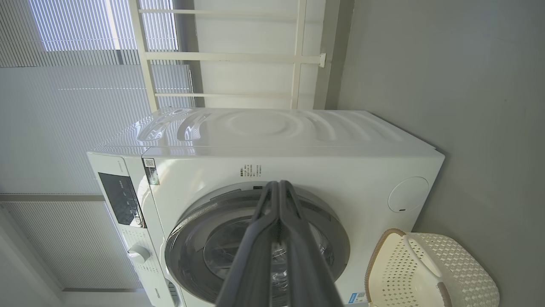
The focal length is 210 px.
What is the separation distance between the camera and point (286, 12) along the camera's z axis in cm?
100.1

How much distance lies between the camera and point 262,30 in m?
1.012

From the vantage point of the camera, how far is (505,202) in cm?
32.2

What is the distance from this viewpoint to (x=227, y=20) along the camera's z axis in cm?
98.4

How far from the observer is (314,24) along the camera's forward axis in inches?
40.44

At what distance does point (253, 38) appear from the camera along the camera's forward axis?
102.5 cm
